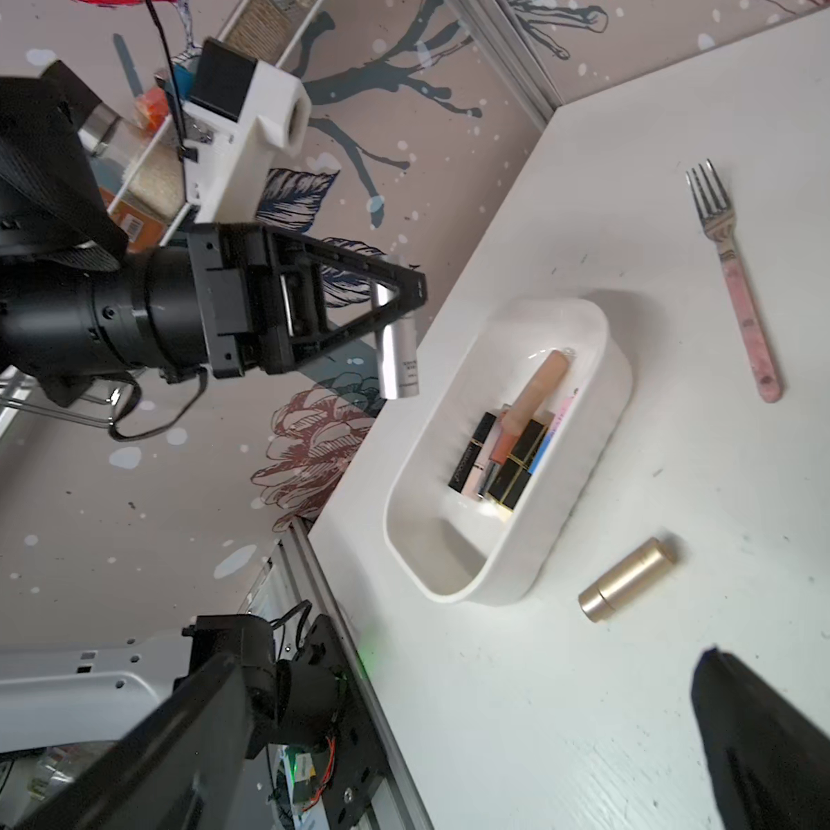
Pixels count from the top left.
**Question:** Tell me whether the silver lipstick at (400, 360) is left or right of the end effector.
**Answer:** left

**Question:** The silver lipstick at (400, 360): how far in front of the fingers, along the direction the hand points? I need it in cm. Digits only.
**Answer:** 20.2

